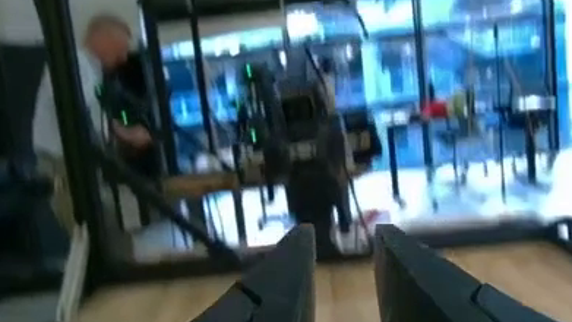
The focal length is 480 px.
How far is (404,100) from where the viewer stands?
390.6 centimetres

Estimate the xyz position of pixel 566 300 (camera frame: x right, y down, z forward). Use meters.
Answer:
(0.333, 0.165, 0.544)

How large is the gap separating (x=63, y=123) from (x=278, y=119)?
13.74 inches

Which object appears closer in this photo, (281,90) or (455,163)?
(281,90)

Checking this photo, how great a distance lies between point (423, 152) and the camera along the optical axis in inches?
156.18

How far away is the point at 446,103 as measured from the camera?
3908mm

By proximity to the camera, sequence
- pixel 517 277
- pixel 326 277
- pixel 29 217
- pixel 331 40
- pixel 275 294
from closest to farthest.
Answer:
pixel 275 294 < pixel 517 277 < pixel 326 277 < pixel 29 217 < pixel 331 40

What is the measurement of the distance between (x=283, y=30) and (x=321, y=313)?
347.2 centimetres

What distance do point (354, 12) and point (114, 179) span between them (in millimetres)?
3362

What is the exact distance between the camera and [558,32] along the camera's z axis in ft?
12.831

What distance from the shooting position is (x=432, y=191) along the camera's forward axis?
12.187 feet

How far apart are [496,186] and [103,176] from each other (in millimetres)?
3461

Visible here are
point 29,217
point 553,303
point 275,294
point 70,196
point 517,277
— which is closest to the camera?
point 275,294

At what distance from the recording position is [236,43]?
3.817 meters

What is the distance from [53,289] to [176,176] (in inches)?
41.69

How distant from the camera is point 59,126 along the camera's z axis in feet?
2.473

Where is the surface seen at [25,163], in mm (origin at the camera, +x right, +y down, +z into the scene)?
(-548, 5, 1031)

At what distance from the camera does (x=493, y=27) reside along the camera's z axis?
12.703 feet

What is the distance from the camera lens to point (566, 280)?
595 mm

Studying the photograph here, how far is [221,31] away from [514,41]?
7.902 feet

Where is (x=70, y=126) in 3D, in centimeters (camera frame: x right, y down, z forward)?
(-32.8, -5.2, 74.6)

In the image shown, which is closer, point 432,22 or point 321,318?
point 321,318
